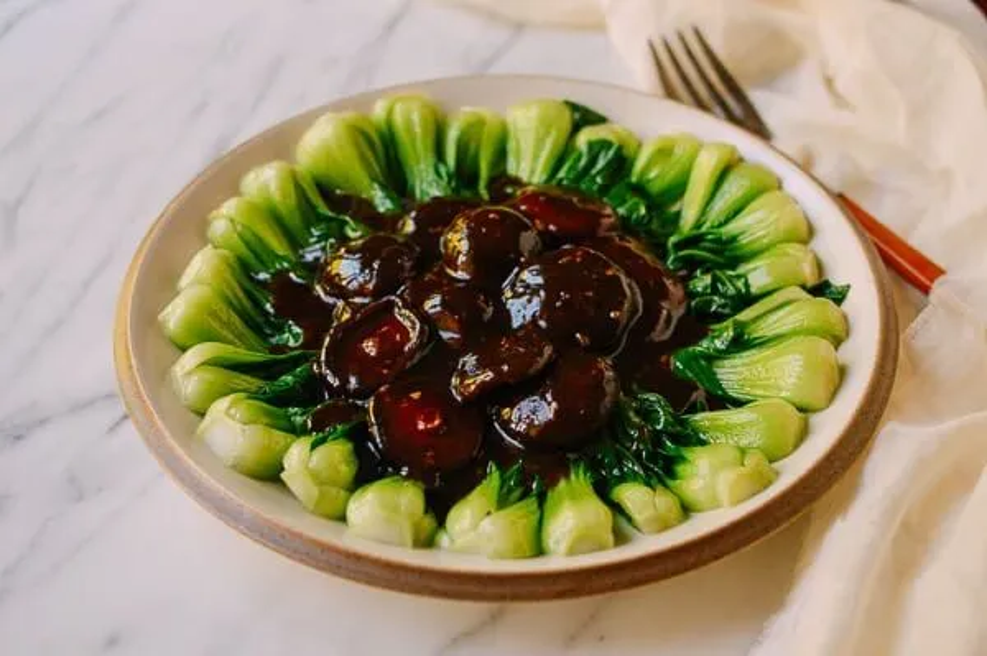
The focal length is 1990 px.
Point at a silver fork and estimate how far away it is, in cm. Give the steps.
Location: (744, 114)
Edges: (648, 41), (931, 281)
Size in the image = √((931 - 648)² + (281 - 41)²) = 371 px
True size ≈ 16.1 cm
Distance from the camera = focal length × true size / size in the image = 1990 × 16.1 / 371 = 86.4 cm
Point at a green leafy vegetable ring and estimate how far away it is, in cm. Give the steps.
Location: (639, 434)
Edges: (165, 311), (846, 336)
Size in the image = √((846 - 165)² + (336 - 311)²) = 681 px
True size ≈ 24.3 cm
Distance from the camera = focal length × true size / size in the image = 1990 × 24.3 / 681 = 71.0 cm
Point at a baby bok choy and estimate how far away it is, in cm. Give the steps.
Location: (767, 372)
Edges: (673, 369), (839, 374)
Size in the image = √((839 - 673)² + (374 - 369)²) = 166 px
True size ≈ 5.7 cm
Distance from the camera = focal length × true size / size in the image = 1990 × 5.7 / 166 = 68.3 cm
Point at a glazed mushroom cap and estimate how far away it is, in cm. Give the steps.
Location: (573, 298)
Edges: (504, 286), (639, 311)
Size in the image = √((639 - 504)² + (311 - 286)²) = 137 px
True size ≈ 4.7 cm
Distance from the camera = focal length × true size / size in the image = 1990 × 4.7 / 137 = 68.3 cm
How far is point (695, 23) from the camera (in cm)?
90.9
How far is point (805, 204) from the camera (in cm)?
76.7
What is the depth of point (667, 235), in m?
0.768
